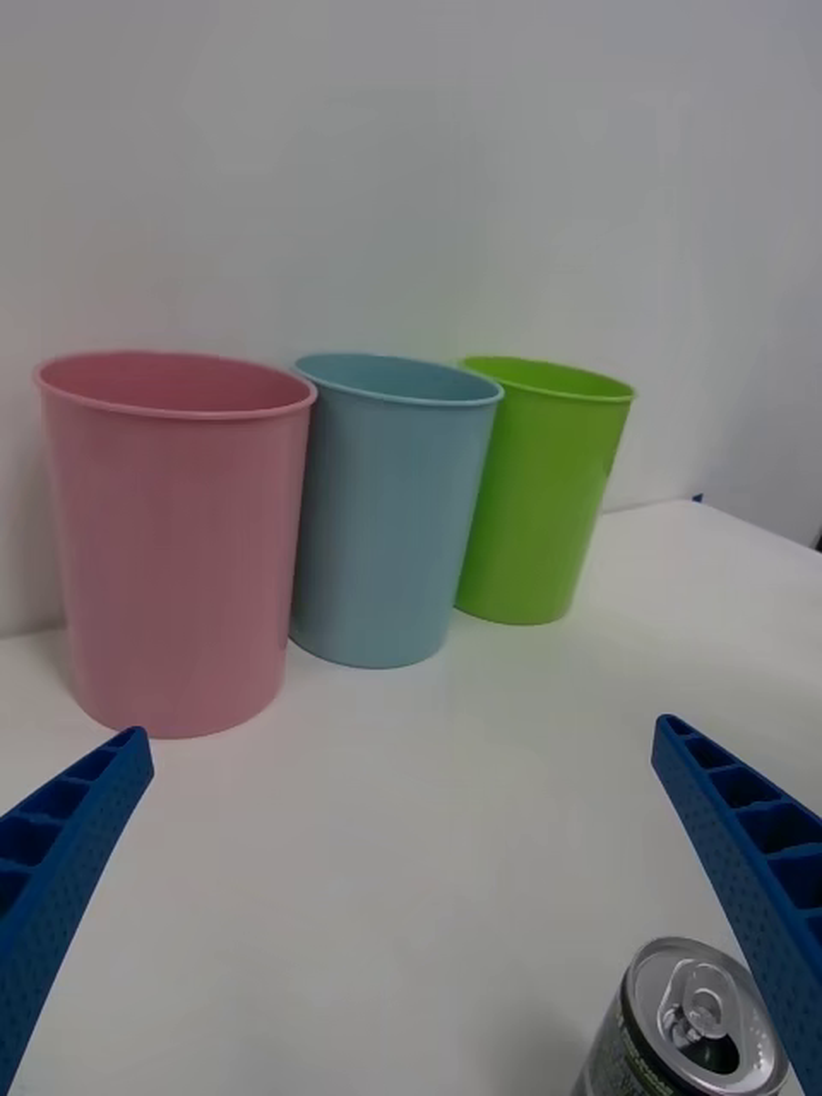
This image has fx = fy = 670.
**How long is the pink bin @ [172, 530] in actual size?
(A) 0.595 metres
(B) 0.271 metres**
(B) 0.271 metres

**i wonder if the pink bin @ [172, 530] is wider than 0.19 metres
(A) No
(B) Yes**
(A) No

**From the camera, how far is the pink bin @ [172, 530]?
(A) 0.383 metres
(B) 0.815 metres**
(A) 0.383 metres

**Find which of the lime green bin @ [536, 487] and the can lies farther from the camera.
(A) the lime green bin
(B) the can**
(A) the lime green bin

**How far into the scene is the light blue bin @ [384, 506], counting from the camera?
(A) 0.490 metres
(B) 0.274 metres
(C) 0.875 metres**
(A) 0.490 metres

